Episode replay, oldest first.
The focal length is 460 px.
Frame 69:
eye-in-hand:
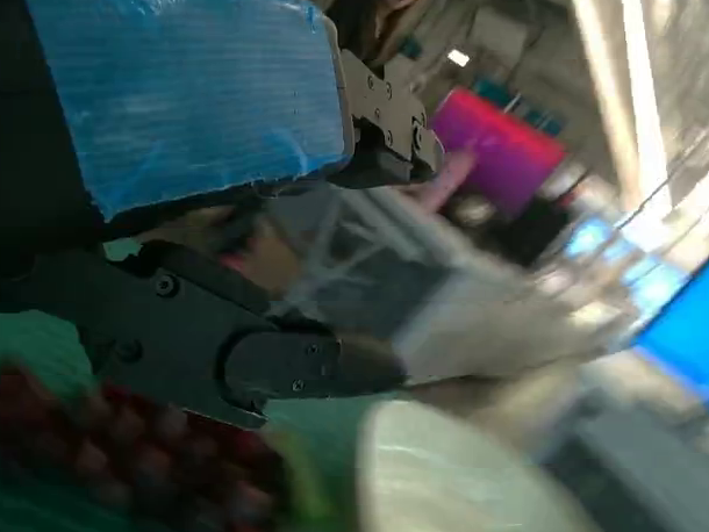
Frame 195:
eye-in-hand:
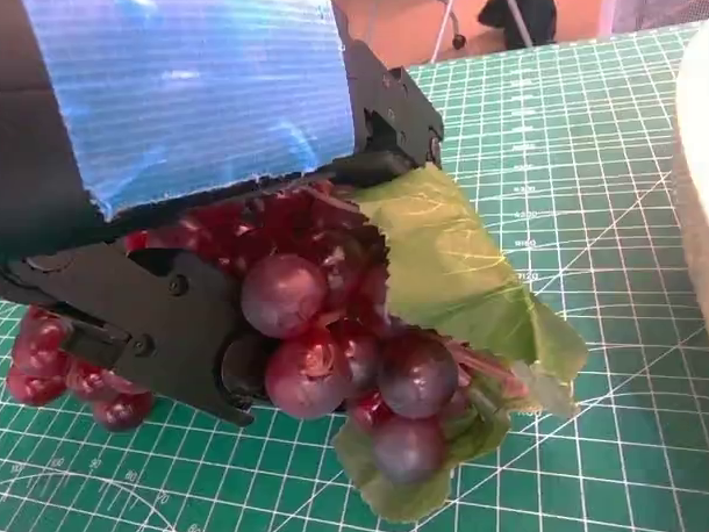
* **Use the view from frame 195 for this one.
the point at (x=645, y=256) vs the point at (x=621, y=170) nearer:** the point at (x=645, y=256)
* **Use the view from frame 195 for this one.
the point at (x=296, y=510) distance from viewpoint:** 0.12 m
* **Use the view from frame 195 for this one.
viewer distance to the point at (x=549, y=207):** 0.18 m
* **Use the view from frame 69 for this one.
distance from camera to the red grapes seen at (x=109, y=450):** 0.21 m
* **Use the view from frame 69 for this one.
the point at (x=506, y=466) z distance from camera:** 0.39 m
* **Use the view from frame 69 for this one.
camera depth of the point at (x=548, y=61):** 4.37 m
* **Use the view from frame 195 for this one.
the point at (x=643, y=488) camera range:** 0.10 m
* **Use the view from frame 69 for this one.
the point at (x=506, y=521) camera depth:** 0.38 m
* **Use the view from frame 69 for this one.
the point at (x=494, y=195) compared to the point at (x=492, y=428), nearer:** the point at (x=494, y=195)
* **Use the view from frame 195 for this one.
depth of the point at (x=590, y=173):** 0.18 m
